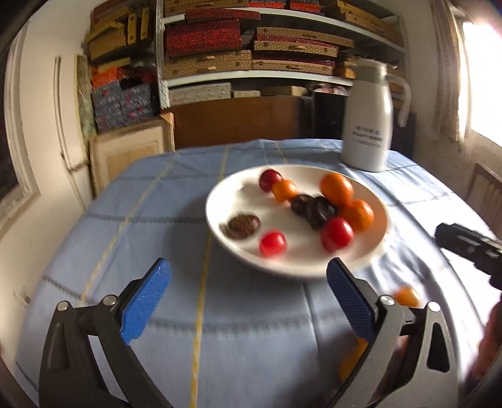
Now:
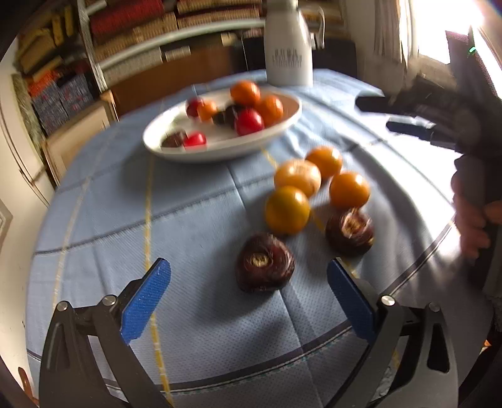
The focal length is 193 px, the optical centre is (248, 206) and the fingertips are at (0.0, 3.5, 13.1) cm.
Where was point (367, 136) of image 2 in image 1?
[437, 255]
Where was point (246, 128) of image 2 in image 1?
[334, 242]
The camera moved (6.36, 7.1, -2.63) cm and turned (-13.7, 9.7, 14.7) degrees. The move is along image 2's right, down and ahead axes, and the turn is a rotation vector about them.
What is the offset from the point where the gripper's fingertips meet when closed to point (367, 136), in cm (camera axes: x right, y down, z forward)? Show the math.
Same point in image 1: (437, 255)
Lens distortion: too large to triangulate
Estimated depth ≈ 24.9 cm
Right of the camera ≈ 19.0 cm
Down from the camera ≈ -11.1 cm
From the fingertips = (right, down, depth) - fingertips = (19.0, -11.1, 24.9) - (0.0, 3.5, 13.1) = (19.0, -14.6, 11.8) cm
Between the fingers? no
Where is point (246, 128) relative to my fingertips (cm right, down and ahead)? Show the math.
Same point in image 1: (334, 242)
Lens distortion: too large to triangulate
Estimated depth ≈ 23.6 cm
Right of the camera ≈ -0.3 cm
Down from the camera ≈ -10.1 cm
From the fingertips = (right, down, depth) - fingertips = (-0.3, -10.1, 23.6) - (0.0, 3.5, 13.1) = (-0.3, -13.6, 10.5) cm
Between the fingers? no
